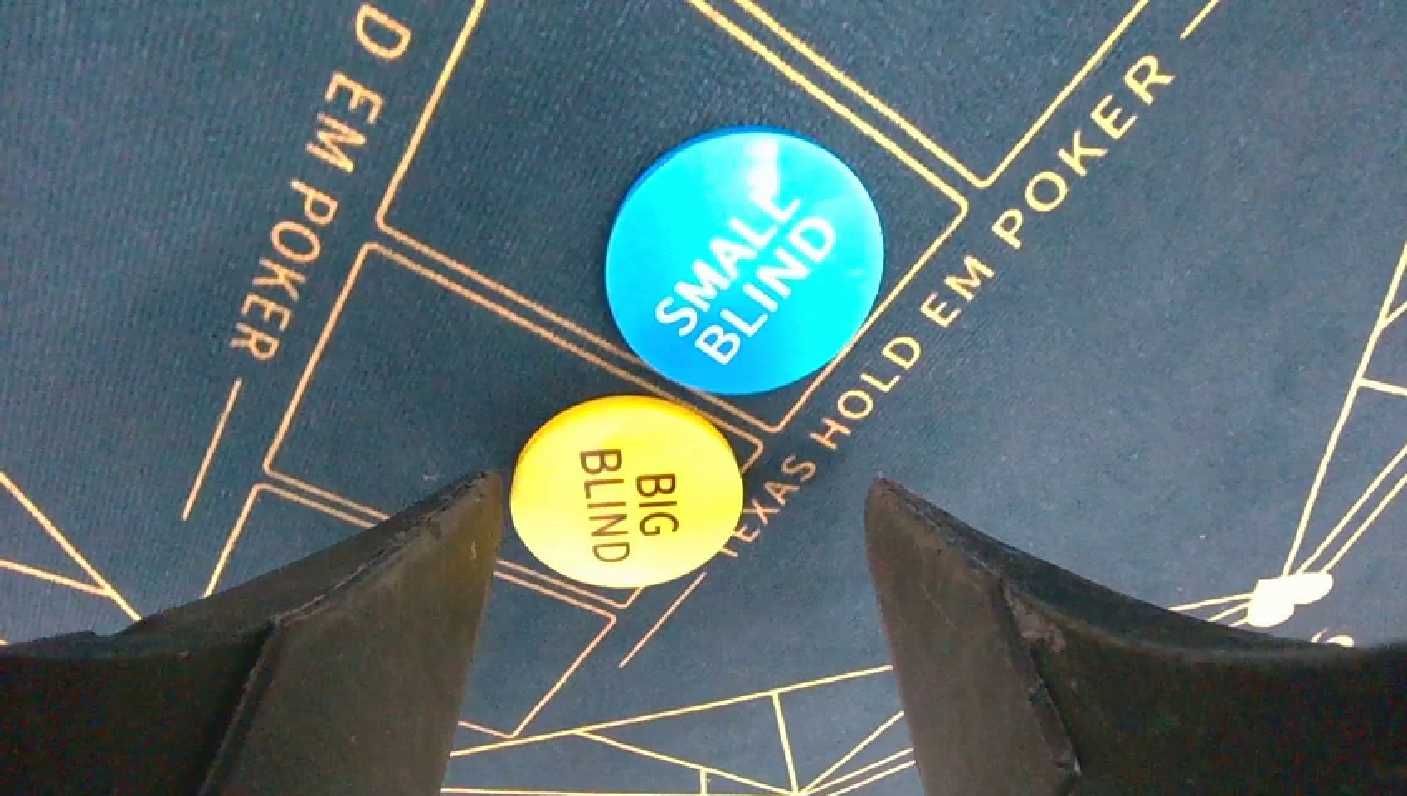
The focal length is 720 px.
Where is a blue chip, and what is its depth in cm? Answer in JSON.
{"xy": [745, 249], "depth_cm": 12.6}
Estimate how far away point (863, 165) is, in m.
0.126
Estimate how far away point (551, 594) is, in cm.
17.7
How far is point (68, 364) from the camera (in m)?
0.133
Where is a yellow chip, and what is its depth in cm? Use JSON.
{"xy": [628, 480], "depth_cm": 15.2}
